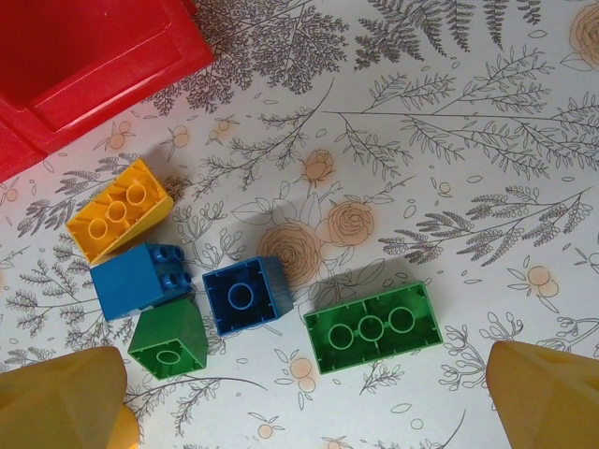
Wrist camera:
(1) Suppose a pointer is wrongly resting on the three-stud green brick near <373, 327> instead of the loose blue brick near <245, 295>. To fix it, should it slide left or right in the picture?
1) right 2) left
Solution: 2
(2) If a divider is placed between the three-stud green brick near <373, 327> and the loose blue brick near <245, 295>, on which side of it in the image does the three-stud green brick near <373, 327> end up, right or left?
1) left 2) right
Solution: 2
